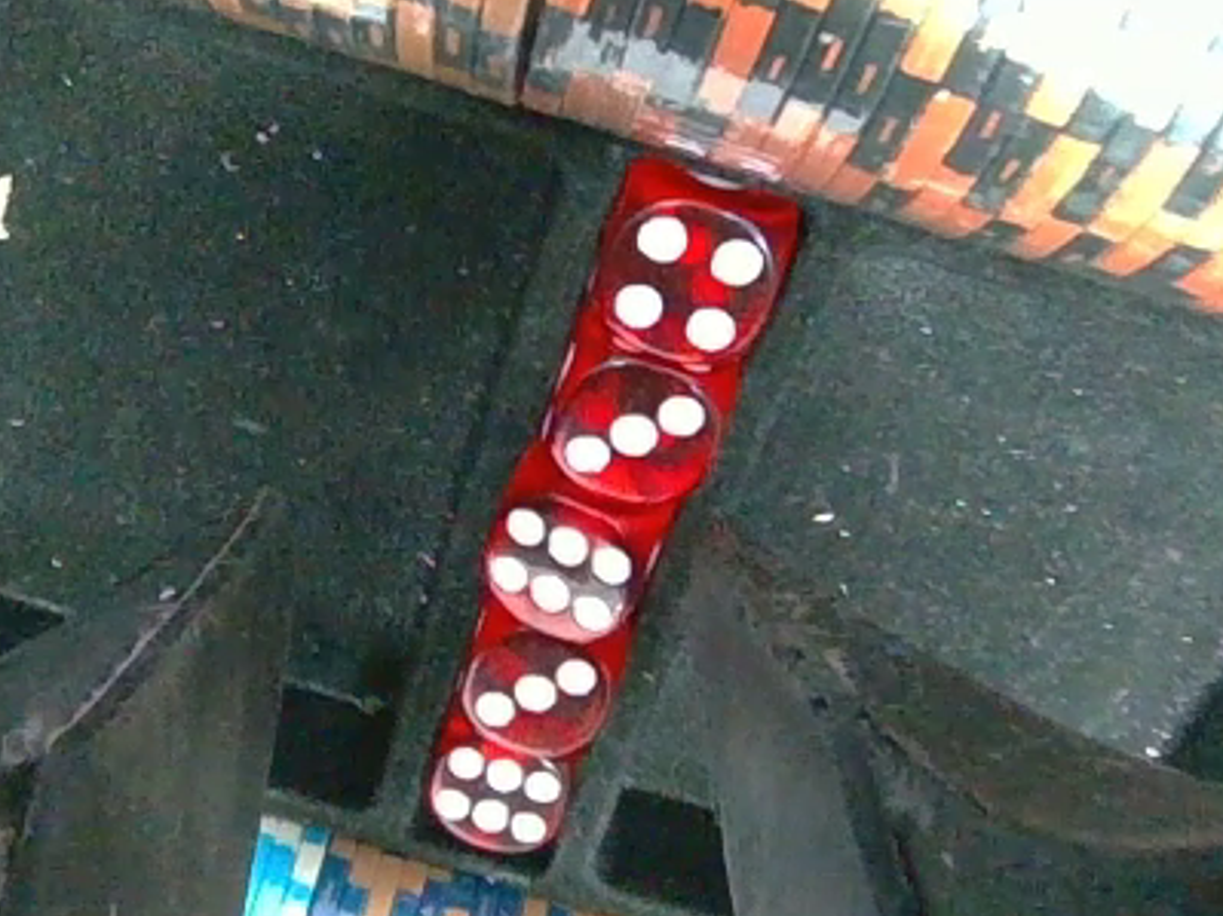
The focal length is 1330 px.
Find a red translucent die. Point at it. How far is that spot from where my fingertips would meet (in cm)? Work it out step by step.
Where the fingertips would meet: pixel (481, 532), depth: about 14.9 cm
Red translucent die: pixel (495, 788), depth: about 16.4 cm
Ahead = object depth - fingertip depth = 16.4 - 14.9 = 1.5 cm
Right of the fingertips: about 0.1 cm
Down from the fingertips: about 3.4 cm
Straight-line distance = sqrt(ahead^2 + right^2 + down^2) = sqrt(1.5^2 + 0.1^2 + 3.4^2) = 3.7 cm
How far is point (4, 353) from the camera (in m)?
0.168
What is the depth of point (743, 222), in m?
0.127
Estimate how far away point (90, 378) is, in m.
0.168
